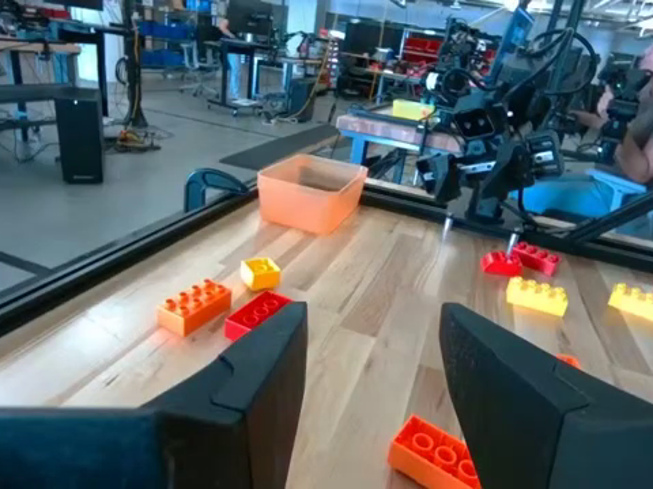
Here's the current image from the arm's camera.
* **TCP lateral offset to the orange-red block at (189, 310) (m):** left: 0.143
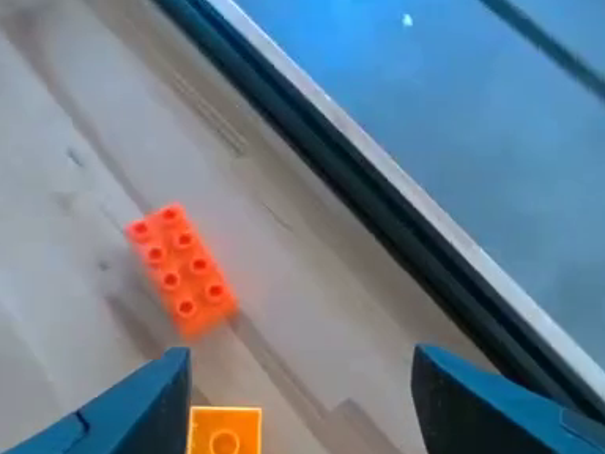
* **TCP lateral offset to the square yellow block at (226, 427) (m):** left: 0.025
